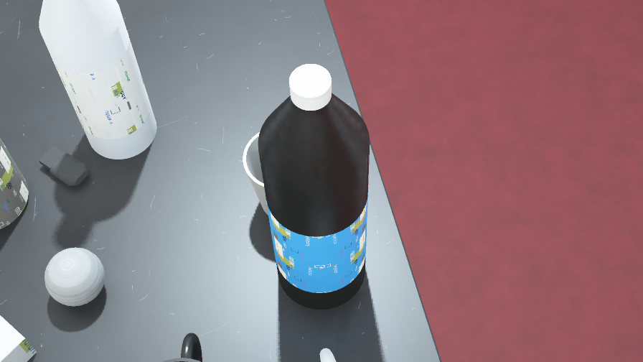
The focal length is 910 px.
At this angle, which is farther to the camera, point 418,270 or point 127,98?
point 418,270

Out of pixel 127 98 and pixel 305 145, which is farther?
pixel 127 98

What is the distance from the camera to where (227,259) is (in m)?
0.92

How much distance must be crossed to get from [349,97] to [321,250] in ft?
0.95

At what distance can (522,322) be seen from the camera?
1.88 m

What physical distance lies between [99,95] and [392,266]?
0.34 metres

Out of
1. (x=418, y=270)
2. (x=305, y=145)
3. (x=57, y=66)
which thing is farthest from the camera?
(x=418, y=270)

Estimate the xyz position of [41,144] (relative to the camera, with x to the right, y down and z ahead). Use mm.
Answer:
(-308, -40, 997)

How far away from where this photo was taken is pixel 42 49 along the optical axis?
106.7 cm

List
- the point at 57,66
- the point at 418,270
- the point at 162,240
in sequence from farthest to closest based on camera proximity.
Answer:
the point at 418,270 → the point at 162,240 → the point at 57,66

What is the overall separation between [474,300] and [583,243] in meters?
0.28

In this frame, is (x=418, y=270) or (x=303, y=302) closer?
(x=303, y=302)

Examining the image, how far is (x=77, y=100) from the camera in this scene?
902mm

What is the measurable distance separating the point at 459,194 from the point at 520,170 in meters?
0.15

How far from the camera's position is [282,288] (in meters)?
0.90

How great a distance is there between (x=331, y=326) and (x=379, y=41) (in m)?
1.48

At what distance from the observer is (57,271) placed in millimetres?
857

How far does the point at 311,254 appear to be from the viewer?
2.576ft

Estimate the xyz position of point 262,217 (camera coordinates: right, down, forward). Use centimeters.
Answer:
(-6.2, 3.8, 94.3)

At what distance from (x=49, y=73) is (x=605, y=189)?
4.515 feet

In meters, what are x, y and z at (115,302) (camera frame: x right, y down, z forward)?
(-0.204, 0.121, 0.898)

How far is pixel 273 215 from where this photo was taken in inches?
30.10

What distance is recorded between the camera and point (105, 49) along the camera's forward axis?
84.0cm
